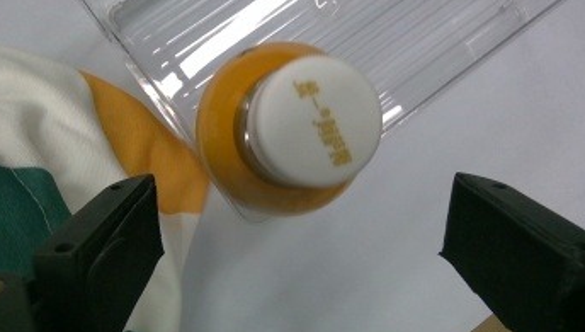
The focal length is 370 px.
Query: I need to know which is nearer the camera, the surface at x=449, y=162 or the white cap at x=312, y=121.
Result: the white cap at x=312, y=121
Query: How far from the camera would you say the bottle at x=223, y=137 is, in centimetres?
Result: around 10.6 cm
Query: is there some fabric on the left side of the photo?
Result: yes, there is
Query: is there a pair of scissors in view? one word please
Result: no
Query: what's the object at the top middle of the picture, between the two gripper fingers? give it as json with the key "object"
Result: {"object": "bottle"}
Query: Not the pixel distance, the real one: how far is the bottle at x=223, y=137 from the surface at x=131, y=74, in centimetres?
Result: around 15.4 cm
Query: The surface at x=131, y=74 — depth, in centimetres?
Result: around 22.6 cm
